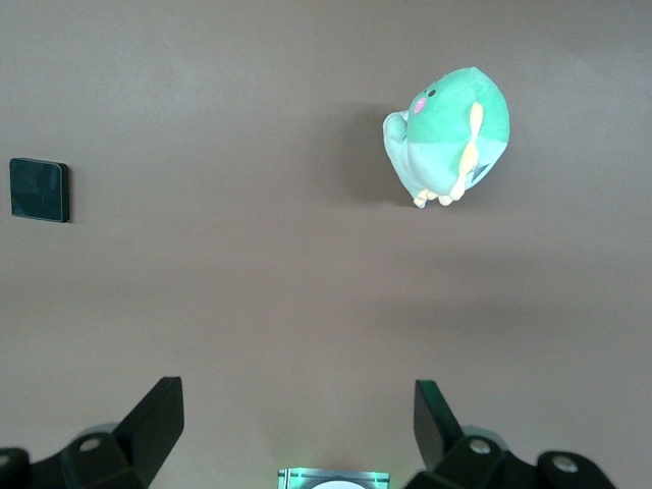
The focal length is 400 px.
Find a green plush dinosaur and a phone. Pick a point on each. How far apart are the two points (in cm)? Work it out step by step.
Green plush dinosaur: pixel (448, 136), depth ~ 38.5 cm
Phone: pixel (40, 189), depth ~ 55.7 cm
Difference across the image ~ 53.0 cm
Depth difference = 55.7 - 38.5 = 17.2 cm
Total distance = sqrt(difference across the image**2 + depth difference**2) = sqrt(53.0**2 + 17.2**2) = 55.7 cm
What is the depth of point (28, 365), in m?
0.63
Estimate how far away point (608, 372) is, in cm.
62.9
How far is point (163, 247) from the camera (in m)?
0.59
